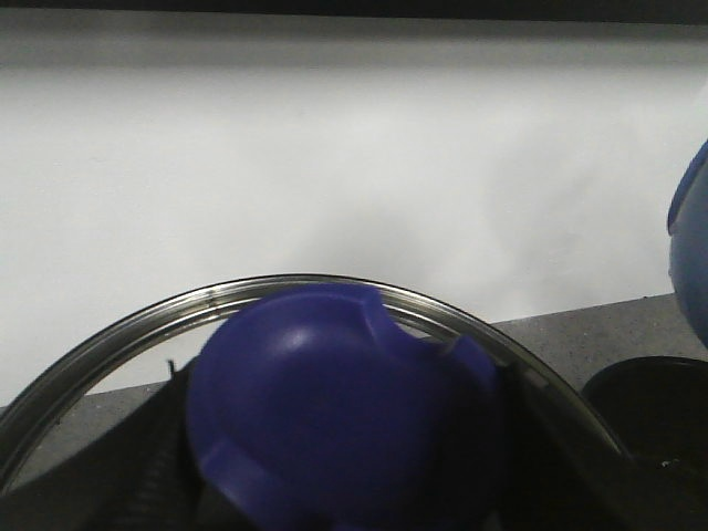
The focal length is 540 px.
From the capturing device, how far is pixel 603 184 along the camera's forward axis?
49.4cm

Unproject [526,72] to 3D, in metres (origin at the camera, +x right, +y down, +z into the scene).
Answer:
(0.127, -0.127, 0.406)

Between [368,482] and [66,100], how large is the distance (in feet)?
1.017

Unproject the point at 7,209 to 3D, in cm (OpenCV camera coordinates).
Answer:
(-21.8, -2.1, 34.5)

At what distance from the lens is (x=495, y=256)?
504mm

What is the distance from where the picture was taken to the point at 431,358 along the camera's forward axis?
0.102 m

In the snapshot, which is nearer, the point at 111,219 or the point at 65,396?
the point at 65,396

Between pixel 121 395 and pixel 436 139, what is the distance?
32.2 cm

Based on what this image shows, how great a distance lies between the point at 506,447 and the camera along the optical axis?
93 mm

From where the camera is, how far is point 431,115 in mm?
401

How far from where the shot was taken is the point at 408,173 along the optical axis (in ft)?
1.386

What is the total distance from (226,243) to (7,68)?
17.1 cm

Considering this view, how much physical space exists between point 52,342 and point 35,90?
7.64 inches

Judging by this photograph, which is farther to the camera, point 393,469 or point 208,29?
point 208,29

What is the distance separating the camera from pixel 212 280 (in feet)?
1.384

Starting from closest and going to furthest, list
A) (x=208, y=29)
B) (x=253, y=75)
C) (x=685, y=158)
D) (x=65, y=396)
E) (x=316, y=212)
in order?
(x=65, y=396)
(x=208, y=29)
(x=253, y=75)
(x=316, y=212)
(x=685, y=158)

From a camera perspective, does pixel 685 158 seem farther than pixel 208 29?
Yes

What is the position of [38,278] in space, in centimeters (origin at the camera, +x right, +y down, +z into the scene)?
(-21.7, 2.4, 37.7)

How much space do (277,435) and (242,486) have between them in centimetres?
1.2

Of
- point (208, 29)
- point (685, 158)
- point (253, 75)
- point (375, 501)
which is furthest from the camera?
point (685, 158)

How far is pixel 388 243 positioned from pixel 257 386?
36.4 cm

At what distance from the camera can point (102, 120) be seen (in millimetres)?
331

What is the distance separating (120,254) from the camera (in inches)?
15.17
